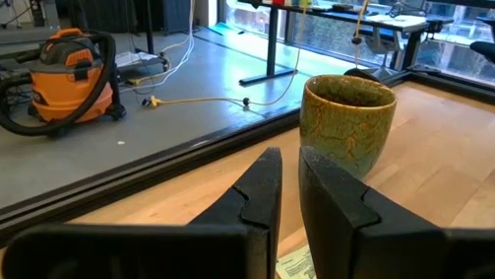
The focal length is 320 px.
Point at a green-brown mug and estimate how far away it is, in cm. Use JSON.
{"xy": [335, 92], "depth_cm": 39.2}
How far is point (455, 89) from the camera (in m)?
0.702
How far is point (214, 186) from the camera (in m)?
0.370
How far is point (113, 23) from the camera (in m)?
3.542
